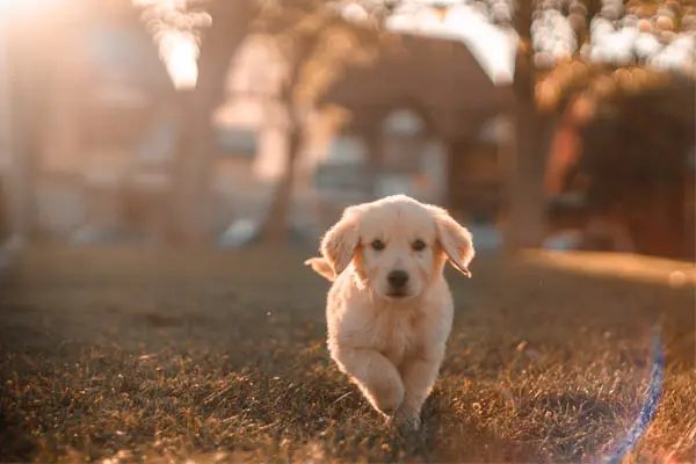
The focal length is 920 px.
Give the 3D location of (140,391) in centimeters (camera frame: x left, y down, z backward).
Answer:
(104, 80, -464)

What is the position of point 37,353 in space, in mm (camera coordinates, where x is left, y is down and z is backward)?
(1898, 741, -5656)

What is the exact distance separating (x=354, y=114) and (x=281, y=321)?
3129 cm

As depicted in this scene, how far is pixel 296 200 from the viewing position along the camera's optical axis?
39281 mm

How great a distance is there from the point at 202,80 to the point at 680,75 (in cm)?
1409

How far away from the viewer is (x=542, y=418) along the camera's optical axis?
14.7ft

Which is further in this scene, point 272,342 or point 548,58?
point 548,58

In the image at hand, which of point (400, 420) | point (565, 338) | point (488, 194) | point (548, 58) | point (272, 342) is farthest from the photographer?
point (488, 194)

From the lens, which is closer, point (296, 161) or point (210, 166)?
point (210, 166)

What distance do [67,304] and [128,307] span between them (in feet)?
2.04

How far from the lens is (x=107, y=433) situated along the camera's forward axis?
12.6 ft

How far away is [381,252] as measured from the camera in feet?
15.9

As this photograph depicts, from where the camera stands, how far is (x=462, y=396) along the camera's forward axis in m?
4.99

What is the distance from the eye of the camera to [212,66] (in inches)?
739

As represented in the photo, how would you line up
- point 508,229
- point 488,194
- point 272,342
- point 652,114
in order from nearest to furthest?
point 272,342
point 508,229
point 652,114
point 488,194

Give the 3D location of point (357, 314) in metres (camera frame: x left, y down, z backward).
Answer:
(-0.05, 0.44, -4.93)

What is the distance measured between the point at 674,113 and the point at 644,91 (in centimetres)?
127

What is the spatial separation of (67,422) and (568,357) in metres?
4.00

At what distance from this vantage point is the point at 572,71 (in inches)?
674

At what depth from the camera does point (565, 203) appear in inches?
1200

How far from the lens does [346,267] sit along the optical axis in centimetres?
494

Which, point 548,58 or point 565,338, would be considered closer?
point 565,338

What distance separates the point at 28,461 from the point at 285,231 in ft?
75.7
